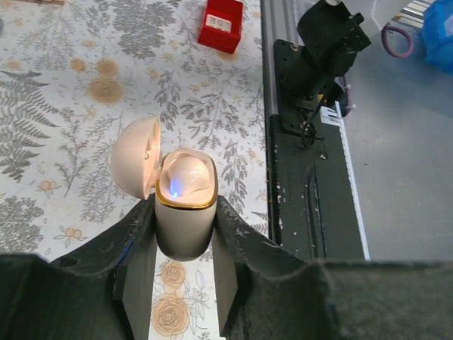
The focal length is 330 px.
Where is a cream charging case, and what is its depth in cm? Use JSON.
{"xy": [185, 211], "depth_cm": 10.8}
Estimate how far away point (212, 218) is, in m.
0.117
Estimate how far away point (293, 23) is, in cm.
63.4
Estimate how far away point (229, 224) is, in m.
0.105
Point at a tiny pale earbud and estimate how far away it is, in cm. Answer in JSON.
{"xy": [188, 173], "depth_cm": 11.4}
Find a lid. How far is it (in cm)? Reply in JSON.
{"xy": [136, 147], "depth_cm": 11.3}
